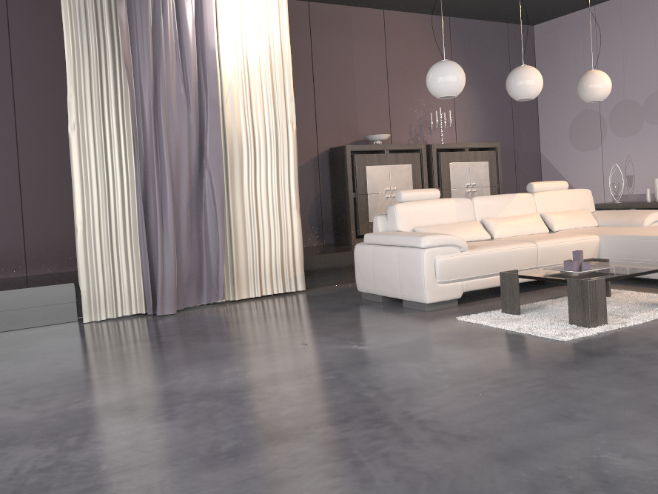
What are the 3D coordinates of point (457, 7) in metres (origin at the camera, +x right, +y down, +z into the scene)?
(1.54, -2.86, 7.65)

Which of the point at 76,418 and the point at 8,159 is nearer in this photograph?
the point at 76,418

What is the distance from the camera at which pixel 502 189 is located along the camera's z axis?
26.5 feet

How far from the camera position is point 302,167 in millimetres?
7156

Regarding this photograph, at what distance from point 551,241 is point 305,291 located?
85.5 inches

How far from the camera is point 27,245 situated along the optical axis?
19.3 ft

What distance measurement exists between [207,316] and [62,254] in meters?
1.89

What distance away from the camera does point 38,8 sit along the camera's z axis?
5.81 meters

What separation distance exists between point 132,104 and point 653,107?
579 centimetres

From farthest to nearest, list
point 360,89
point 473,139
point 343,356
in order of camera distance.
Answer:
point 473,139
point 360,89
point 343,356

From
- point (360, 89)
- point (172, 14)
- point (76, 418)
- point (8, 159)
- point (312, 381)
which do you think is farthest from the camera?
point (360, 89)

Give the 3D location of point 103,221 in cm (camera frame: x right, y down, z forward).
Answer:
(-173, -20, 507)

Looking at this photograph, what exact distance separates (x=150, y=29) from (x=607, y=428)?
4.26 meters

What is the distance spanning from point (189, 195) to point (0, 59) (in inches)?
85.8

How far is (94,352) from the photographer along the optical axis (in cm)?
398

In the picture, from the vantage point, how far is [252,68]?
18.4ft

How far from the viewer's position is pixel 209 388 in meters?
3.07

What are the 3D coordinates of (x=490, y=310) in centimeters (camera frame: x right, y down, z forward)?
(110, 43, 448)

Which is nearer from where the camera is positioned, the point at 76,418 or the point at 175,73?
the point at 76,418

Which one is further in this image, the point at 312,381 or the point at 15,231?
the point at 15,231

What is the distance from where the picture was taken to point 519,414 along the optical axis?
2.45 metres

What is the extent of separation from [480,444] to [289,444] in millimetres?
648

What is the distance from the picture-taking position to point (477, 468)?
2015 mm
